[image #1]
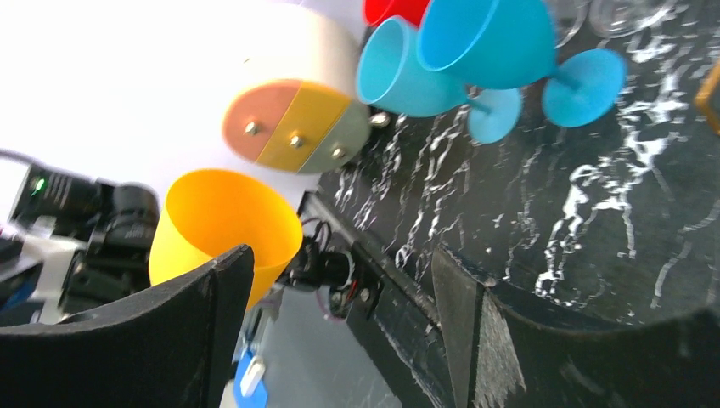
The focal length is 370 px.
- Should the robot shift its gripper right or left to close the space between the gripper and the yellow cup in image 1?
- left
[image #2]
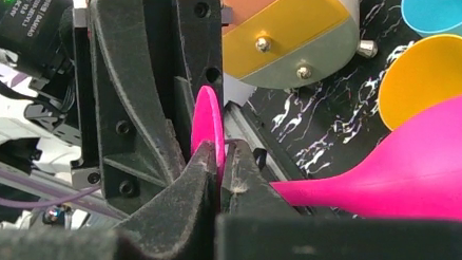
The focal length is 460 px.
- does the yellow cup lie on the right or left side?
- right
